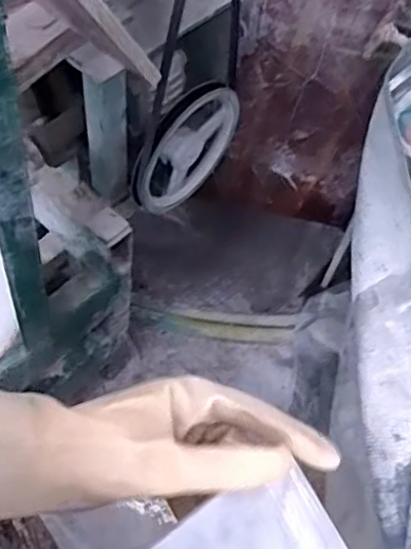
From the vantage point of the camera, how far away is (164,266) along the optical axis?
5.016ft

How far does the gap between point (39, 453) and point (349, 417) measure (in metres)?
0.672

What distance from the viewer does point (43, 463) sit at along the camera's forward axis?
0.315 m

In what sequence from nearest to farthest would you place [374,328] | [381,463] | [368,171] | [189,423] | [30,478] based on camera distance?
[30,478] < [189,423] < [381,463] < [374,328] < [368,171]

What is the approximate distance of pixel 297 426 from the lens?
1.181 ft

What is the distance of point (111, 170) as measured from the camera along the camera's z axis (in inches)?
36.28

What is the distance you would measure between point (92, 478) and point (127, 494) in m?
0.020

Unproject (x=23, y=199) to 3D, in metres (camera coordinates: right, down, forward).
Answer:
(-0.196, -0.081, 0.685)

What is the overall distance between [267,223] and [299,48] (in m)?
0.530

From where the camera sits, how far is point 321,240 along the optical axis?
1585mm

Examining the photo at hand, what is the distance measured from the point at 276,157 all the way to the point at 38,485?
121.4 centimetres

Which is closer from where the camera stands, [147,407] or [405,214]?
[147,407]

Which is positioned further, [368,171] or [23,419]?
[368,171]

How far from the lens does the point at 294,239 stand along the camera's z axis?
1.577 meters

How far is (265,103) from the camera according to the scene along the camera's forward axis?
1312 mm

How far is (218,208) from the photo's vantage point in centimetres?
162.6

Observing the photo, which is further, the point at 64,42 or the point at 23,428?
the point at 64,42

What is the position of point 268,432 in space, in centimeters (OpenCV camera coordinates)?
(3.4, 8.6, 35.8)

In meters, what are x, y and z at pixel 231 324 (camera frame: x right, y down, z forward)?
(0.058, 0.111, 1.462)

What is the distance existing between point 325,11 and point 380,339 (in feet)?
2.108

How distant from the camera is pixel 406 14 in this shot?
3.542 feet

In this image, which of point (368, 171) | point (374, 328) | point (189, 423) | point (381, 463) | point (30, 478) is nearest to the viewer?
point (30, 478)

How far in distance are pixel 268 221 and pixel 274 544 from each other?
1325 millimetres
